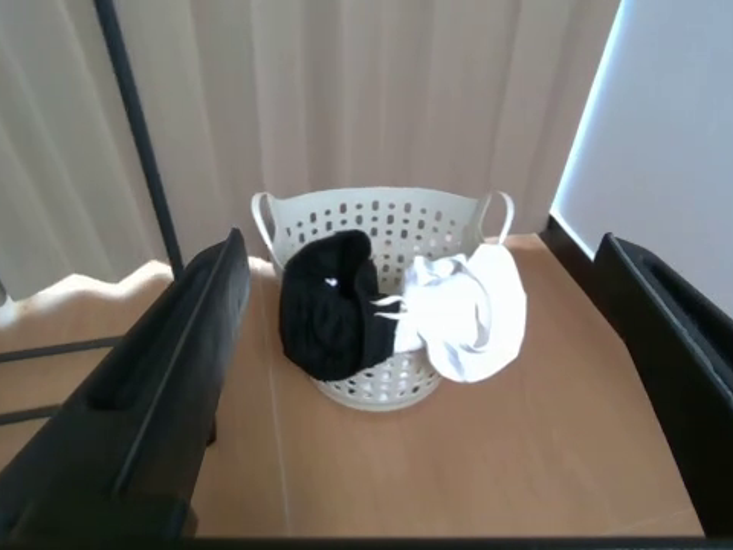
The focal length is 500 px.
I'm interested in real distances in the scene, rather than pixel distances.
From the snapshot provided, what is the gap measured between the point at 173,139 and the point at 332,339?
1.907ft

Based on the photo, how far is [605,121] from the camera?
117.9cm

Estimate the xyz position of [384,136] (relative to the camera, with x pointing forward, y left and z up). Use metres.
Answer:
(1.155, -0.043, 0.322)

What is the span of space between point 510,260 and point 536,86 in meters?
0.585

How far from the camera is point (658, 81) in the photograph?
1.005 meters

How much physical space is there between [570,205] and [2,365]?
142.5 centimetres

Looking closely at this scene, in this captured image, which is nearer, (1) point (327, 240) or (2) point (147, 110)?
(1) point (327, 240)

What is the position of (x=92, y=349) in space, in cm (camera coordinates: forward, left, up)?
(110.7, 60.1, -16.3)

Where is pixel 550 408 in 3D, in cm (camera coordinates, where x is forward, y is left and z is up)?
(102.1, -38.9, -28.2)

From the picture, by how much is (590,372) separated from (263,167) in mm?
874

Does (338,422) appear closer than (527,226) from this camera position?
Yes

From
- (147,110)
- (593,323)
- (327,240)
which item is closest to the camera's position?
(327,240)

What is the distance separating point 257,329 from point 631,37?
42.09 inches

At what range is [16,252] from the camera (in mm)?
1108

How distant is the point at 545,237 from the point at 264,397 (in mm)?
946

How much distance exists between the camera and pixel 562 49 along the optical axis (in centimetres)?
110.4

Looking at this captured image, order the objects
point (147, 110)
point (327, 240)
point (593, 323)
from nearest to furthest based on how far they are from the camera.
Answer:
point (327, 240), point (147, 110), point (593, 323)

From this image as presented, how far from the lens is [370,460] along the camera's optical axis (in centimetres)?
92.4

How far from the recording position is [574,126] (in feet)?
4.093

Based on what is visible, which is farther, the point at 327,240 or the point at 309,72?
the point at 309,72

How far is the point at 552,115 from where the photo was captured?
121.3 centimetres

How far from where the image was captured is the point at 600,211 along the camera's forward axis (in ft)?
4.054

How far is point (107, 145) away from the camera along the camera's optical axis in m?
1.049
